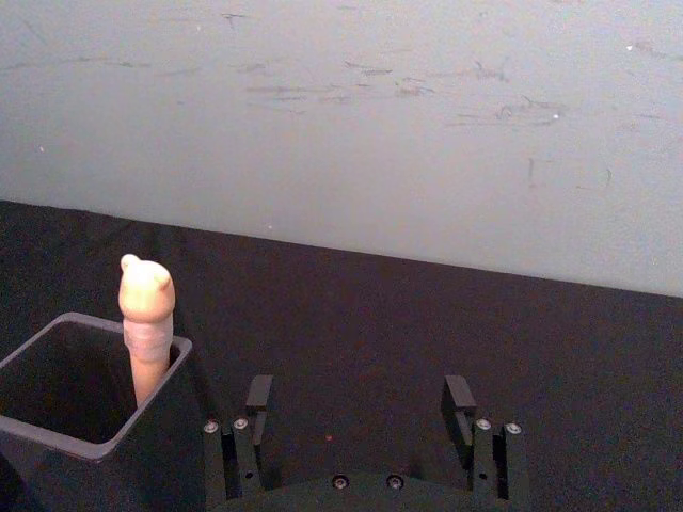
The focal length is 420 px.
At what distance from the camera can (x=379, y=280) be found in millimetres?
413

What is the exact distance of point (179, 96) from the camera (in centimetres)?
41.8

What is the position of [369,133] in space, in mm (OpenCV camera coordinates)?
(29, -114, 392)

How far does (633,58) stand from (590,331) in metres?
0.217

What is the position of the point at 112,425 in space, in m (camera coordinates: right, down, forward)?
(-0.112, 0.084, 0.206)

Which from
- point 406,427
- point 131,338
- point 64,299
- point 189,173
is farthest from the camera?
point 189,173

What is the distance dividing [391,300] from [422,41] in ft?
0.730

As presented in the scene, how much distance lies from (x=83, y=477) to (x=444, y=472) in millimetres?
202

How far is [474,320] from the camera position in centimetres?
36.7

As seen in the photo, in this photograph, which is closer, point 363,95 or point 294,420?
point 294,420

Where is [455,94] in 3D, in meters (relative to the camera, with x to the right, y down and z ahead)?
(0.099, -0.138, 0.355)

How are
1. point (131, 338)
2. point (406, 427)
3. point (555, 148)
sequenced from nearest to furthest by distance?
point (131, 338) → point (406, 427) → point (555, 148)

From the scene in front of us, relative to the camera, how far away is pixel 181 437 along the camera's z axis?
6.52 inches

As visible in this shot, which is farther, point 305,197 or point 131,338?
point 305,197

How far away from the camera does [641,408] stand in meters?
0.293

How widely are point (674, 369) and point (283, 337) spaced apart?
0.308m

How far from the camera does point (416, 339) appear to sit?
0.349 metres

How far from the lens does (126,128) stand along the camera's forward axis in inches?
17.88

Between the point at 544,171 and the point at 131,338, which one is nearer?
the point at 131,338

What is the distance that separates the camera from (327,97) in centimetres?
38.3

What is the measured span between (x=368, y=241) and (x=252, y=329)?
0.535 feet

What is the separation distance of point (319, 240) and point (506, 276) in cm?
20.0

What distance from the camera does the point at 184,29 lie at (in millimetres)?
381
